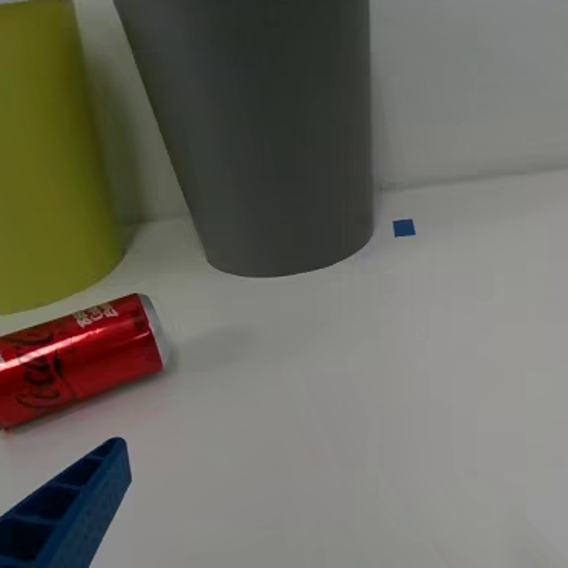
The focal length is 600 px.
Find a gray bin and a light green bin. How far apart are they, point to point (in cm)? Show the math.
Gray bin: pixel (272, 112), depth: about 42.5 cm
Light green bin: pixel (39, 152), depth: about 45.3 cm
Difference in the image plane: about 18.2 cm
Depth difference = 45.3 - 42.5 = 2.8 cm
Straight-line distance = sqrt(difference in the image plane^2 + depth difference^2) = sqrt(18.2^2 + 2.8^2) = 18.4 cm
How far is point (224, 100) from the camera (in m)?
0.419
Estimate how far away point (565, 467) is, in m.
0.282
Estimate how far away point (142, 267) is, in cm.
54.3
